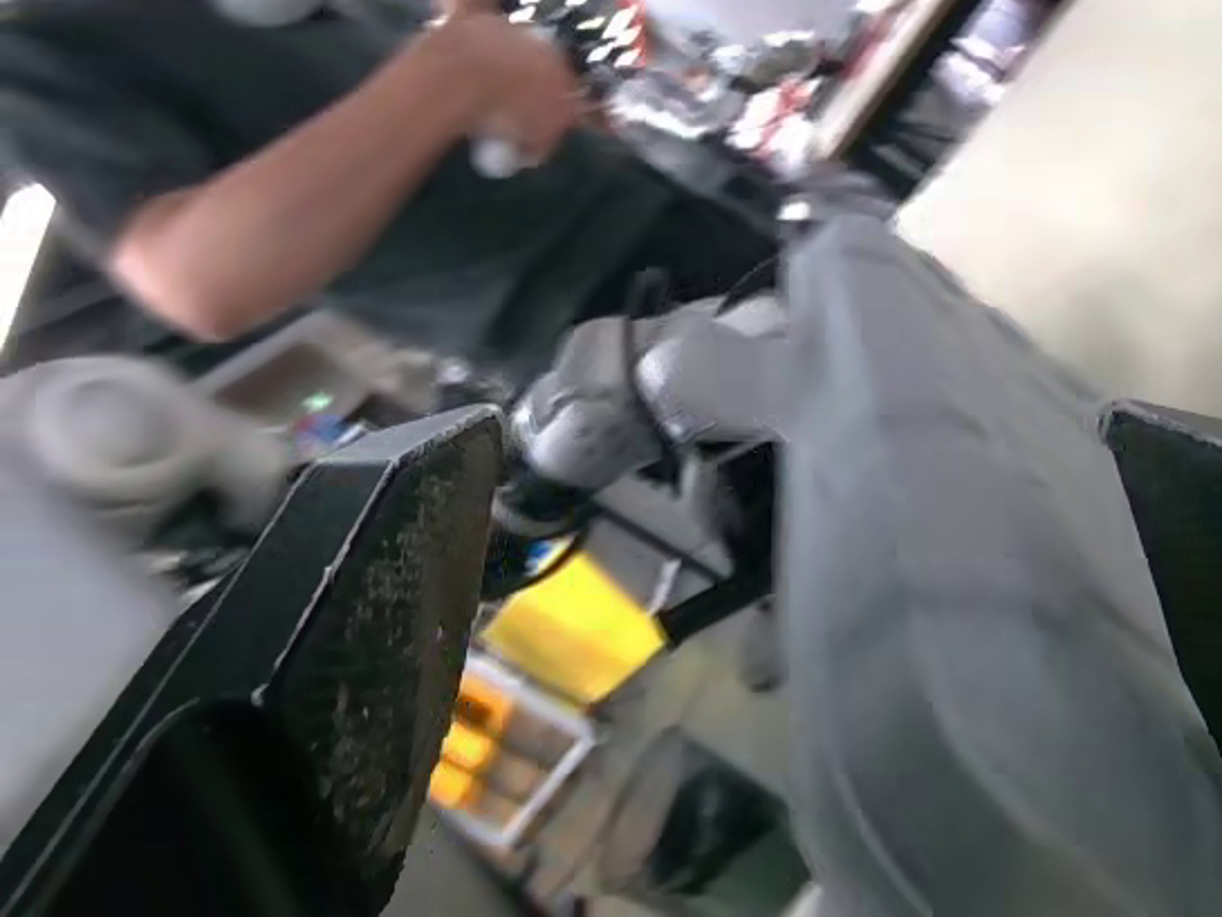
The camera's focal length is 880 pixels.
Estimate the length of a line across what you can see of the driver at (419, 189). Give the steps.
True size ≈ 54.2 cm
Edge pixels: (55, 193), (674, 187)
Apparent size = √((674 - 55)² + (193 - 187)²) = 619 px
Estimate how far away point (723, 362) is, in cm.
28.4
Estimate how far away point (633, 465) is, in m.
0.40
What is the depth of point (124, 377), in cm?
37.4
